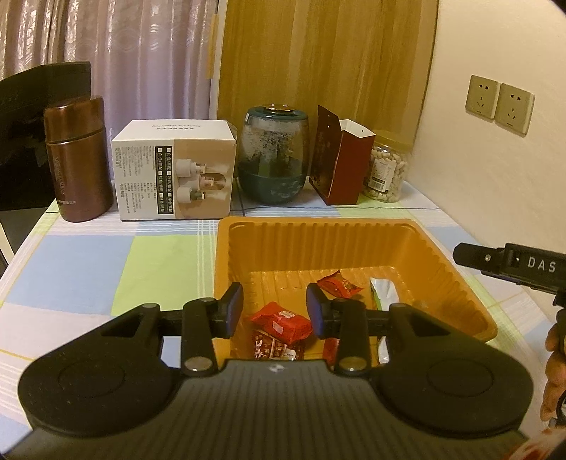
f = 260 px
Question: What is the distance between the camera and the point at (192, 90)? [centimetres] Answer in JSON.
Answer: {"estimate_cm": 110.6}

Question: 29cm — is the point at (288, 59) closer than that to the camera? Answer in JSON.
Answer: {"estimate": false}

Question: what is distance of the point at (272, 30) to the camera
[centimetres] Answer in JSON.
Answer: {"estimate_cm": 40.1}

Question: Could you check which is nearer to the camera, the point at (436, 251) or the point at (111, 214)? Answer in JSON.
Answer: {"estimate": "point at (436, 251)"}

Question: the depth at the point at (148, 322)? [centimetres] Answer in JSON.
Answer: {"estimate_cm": 7.8}

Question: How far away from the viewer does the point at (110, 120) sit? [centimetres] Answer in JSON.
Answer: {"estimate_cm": 106.8}

